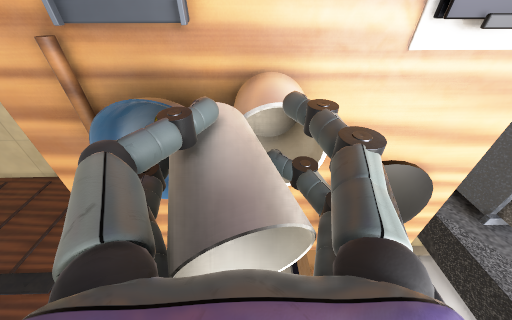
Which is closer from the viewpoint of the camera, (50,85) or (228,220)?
(228,220)

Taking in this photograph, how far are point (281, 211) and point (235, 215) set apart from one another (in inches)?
0.73

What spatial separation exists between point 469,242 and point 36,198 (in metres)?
2.094

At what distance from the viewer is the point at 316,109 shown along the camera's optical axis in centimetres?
10.2

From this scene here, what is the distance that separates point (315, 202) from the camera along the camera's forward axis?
0.110 meters

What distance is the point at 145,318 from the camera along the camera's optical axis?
1.18 inches

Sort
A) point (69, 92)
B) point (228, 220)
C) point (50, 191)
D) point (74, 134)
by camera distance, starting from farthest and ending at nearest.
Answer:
point (50, 191)
point (74, 134)
point (69, 92)
point (228, 220)

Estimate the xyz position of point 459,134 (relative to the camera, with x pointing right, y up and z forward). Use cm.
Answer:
(28.5, 3.6, 28.9)

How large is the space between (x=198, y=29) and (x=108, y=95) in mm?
133

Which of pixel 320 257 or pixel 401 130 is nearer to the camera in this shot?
pixel 320 257

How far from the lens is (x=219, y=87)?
24.1cm

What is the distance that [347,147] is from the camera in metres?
0.076

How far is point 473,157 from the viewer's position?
31.5 centimetres

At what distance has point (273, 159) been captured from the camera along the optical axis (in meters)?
0.134

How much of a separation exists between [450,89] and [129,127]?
39.3 centimetres

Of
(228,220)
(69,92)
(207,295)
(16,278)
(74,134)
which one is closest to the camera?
(207,295)

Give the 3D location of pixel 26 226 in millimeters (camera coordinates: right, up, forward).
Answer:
(-1167, -338, 1051)

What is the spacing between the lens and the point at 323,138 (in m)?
0.092

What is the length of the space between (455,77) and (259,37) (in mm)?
233

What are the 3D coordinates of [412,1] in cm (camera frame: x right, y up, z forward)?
(14.9, 15.1, 19.7)

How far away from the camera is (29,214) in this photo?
3.643 ft

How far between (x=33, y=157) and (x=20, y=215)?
1.177 ft

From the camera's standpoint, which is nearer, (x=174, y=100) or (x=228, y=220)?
(x=228, y=220)
